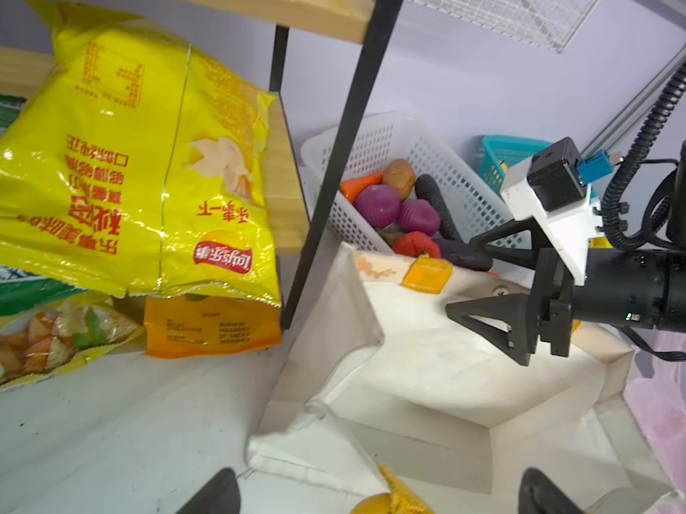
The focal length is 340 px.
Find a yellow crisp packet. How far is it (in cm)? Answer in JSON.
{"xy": [117, 168], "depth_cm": 21.6}
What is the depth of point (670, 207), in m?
0.229
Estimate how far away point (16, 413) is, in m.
0.313
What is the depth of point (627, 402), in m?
0.316
